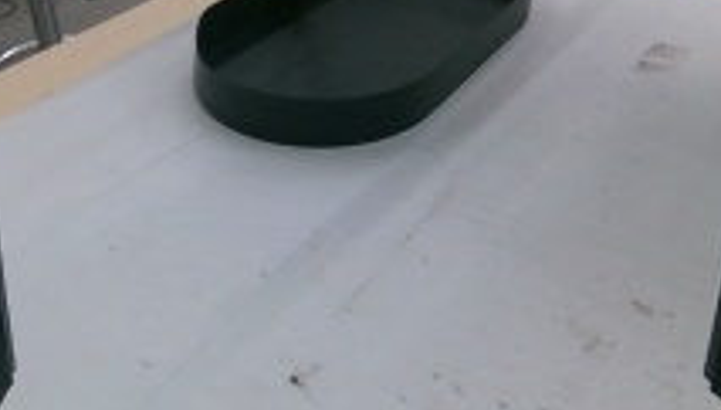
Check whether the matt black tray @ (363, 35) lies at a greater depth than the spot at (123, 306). Yes.
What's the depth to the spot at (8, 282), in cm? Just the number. 30.2
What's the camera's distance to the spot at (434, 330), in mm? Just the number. 295
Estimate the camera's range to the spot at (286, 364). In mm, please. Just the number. 277
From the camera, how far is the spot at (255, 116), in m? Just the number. 0.387
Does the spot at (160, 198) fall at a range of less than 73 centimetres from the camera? Yes.
